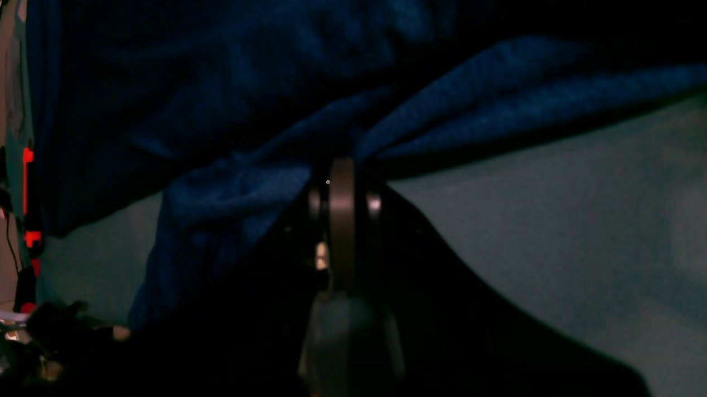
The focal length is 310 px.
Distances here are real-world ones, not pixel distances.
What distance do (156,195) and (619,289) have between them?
253mm

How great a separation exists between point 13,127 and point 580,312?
0.63m

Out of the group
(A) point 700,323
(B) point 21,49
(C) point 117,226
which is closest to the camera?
(A) point 700,323

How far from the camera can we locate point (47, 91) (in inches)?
11.51

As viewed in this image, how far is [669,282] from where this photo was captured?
7.8 cm

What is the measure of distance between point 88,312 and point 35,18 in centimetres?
29.5

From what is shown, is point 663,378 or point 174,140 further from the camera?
point 174,140

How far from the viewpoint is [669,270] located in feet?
0.26

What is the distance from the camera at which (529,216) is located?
0.306 feet

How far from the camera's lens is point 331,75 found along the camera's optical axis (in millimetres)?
106

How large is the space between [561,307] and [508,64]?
0.07 meters

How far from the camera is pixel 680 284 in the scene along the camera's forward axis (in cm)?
7.7

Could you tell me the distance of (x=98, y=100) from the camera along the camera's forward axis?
232 millimetres

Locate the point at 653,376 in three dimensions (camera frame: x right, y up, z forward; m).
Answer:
(0.082, -0.049, 0.082)

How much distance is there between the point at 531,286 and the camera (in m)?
0.10

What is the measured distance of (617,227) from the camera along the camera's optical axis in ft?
0.27

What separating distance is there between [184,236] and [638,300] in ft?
0.62

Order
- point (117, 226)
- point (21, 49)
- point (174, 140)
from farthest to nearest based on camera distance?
point (21, 49)
point (117, 226)
point (174, 140)

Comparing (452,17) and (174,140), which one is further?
(174,140)

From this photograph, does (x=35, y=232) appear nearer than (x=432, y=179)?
No

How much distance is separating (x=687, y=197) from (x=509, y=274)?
0.156 feet

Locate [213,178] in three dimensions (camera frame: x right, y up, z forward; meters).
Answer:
(-0.074, 0.011, 0.162)

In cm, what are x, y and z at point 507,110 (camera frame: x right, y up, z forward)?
(4.6, 2.7, 9.2)
